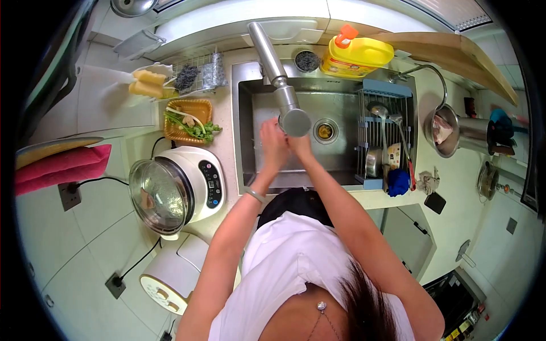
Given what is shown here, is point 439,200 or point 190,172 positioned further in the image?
point 439,200

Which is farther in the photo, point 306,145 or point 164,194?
point 164,194

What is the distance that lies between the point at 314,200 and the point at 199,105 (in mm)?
468

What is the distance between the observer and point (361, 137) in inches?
22.44

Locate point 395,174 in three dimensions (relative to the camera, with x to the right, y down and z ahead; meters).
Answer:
(0.370, -0.018, 0.489)

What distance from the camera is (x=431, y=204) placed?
57.6 cm

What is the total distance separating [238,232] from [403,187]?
0.530 meters

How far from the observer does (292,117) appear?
15.6cm

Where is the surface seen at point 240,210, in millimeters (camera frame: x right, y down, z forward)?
(-93, 69, 375)

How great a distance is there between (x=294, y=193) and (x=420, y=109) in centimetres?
58.8

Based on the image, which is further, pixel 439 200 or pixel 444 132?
pixel 439 200

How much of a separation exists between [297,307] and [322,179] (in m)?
0.284

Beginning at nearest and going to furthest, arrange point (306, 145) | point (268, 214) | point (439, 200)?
1. point (306, 145)
2. point (268, 214)
3. point (439, 200)

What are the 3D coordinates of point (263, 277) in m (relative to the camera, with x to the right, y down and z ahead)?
(-0.032, 0.161, 0.255)

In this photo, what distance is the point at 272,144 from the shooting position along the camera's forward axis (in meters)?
0.432

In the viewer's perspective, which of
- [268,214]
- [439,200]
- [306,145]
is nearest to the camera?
[306,145]

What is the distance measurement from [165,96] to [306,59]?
435mm

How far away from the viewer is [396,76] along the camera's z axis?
42.1 cm

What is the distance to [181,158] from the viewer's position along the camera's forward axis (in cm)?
47.9

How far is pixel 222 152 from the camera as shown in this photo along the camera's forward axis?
54.0cm

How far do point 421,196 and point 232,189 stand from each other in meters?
0.767

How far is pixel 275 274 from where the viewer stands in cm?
25.9

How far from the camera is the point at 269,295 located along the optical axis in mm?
213
